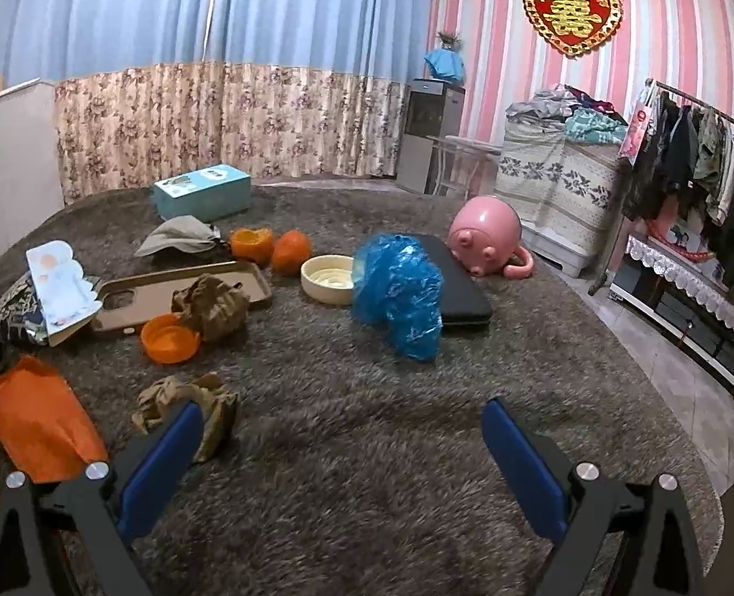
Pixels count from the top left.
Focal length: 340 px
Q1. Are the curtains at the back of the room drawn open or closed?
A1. The curtains are drawn closed.

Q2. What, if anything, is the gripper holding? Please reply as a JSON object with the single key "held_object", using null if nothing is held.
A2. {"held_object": null}

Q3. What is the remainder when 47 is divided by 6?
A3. The remainder is 5.

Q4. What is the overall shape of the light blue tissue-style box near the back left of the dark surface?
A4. The box is rectangular.

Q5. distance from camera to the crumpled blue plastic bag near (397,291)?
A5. The depth is 0.215m.

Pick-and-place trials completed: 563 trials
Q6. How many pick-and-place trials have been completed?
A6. 563 trials

